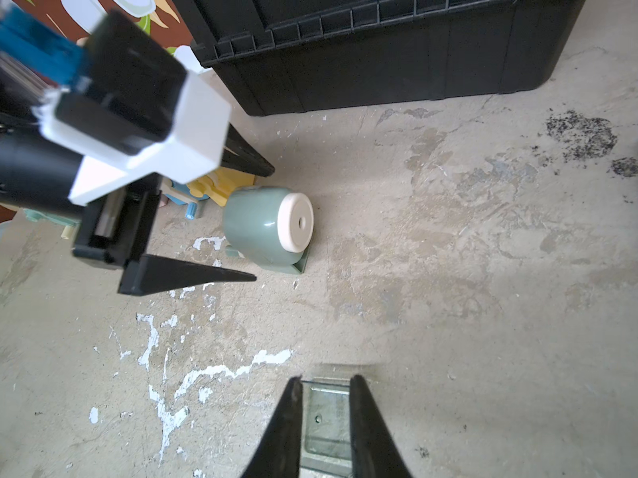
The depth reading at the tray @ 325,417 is 0.22 m.
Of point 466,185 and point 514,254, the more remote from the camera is point 466,185.
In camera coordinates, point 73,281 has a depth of 0.41 m.
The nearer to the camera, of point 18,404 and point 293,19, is point 293,19.
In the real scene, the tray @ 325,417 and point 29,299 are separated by 0.51 m, point to point.
